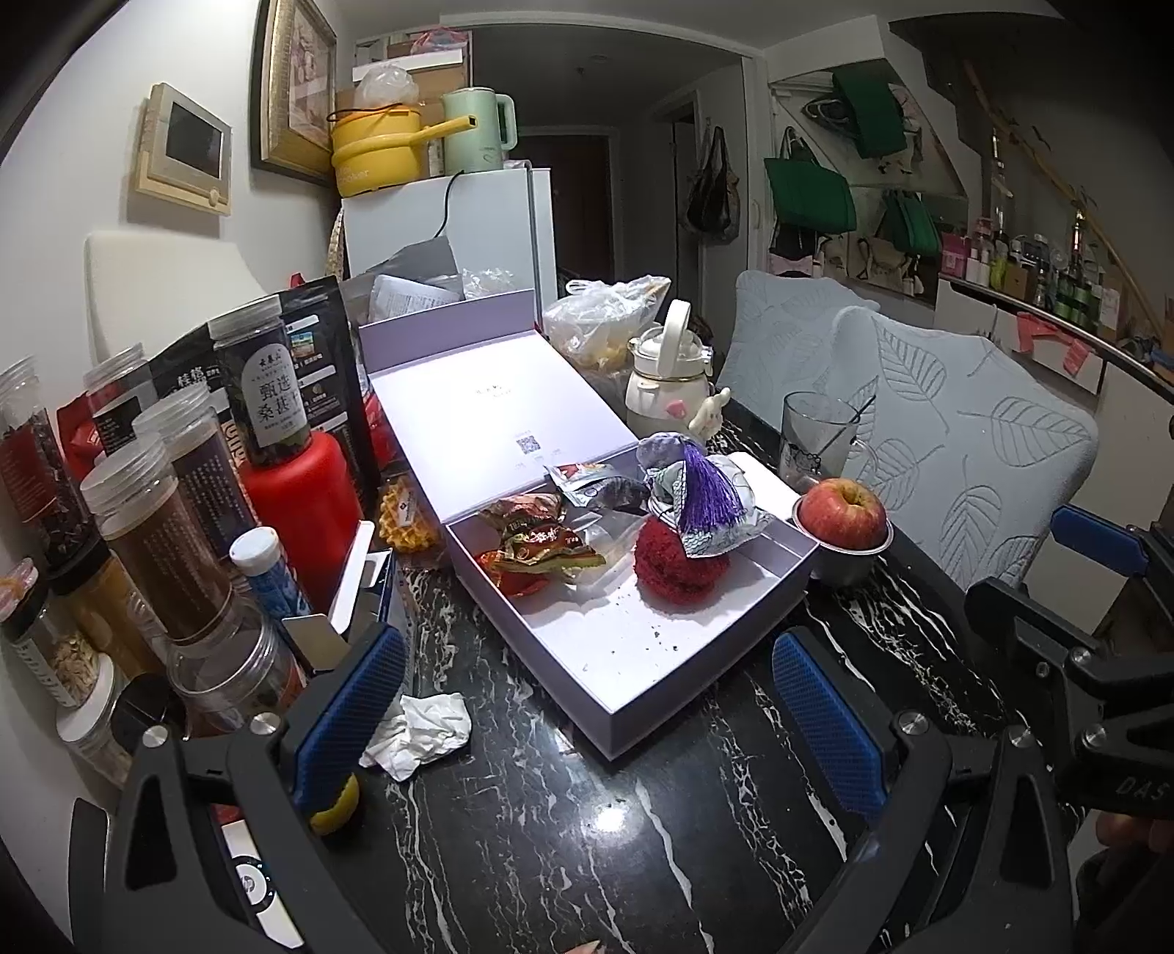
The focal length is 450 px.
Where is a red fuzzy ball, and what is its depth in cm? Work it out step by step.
Pixel: (682, 581)
Edge pixels: (635, 545), (713, 586)
Apparent span = √((713 − 635)² + (586 − 545)²) = 88 px
True span ≈ 7.2 cm
Depth = focal length × true span ÷ apparent span = 450 × 7.2 ÷ 88 = 36.8 cm
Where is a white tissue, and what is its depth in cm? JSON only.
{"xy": [417, 730], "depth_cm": 24.5}
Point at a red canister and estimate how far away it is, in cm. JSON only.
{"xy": [303, 498], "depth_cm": 27.8}
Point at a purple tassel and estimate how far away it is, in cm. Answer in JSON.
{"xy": [711, 498], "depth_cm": 33.7}
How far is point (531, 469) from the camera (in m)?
0.42
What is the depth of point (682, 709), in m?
0.28
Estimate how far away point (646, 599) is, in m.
0.36
